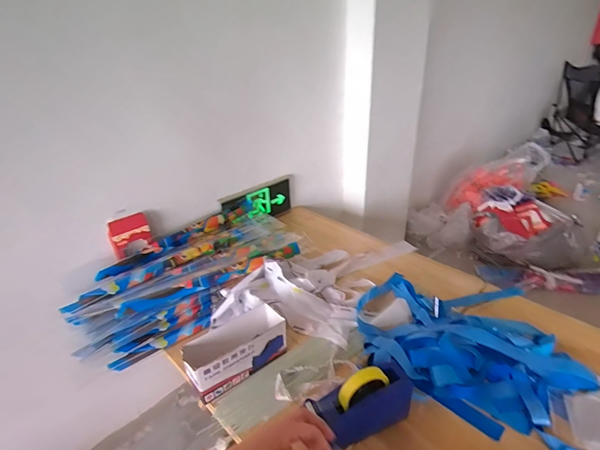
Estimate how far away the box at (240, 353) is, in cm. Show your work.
Opposite edges: (189, 378), (285, 318)
Real size ≈ 24.6 cm
Size in the image = sqrt((285 - 189)^2 + (378 - 318)^2) = 113 px
Focal length ≈ 350 px
Distance from the camera = focal length * real size / size in the image = 350 * 24.6 / 113 = 76.2 cm
